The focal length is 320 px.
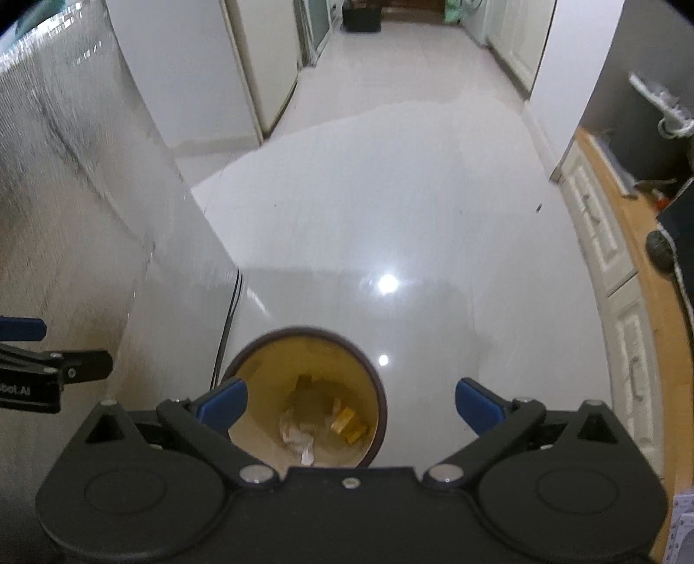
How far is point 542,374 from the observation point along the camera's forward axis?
2.243ft

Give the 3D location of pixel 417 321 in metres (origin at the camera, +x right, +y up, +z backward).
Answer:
(0.148, -0.050, -0.760)

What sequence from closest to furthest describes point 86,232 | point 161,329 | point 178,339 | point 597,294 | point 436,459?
point 86,232
point 161,329
point 178,339
point 436,459
point 597,294

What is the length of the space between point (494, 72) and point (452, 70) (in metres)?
0.282

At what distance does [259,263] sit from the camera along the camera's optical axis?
0.850m

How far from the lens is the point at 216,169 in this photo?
103.8 cm

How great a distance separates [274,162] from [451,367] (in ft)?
2.862

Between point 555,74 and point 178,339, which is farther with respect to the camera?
point 555,74

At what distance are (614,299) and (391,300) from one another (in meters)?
0.617

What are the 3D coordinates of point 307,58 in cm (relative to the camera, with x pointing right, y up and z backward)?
(-25.1, 126.5, -132.6)

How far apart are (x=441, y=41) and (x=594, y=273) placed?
1.827m

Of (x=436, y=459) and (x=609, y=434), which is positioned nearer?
(x=609, y=434)

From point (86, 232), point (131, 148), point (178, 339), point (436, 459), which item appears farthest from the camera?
point (436, 459)

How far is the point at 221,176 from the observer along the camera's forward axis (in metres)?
1.018

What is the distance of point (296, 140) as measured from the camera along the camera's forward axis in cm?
107.9

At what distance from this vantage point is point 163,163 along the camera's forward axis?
0.429 m

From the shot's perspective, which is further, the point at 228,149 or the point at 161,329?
the point at 228,149

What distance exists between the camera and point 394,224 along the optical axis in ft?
2.904

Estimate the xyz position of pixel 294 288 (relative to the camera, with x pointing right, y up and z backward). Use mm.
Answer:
(-154, 32, -812)

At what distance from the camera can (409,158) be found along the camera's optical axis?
1008mm

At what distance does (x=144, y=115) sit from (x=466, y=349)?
79.9 cm

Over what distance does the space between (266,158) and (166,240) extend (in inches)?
27.73

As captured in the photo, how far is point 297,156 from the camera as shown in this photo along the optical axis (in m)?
1.033
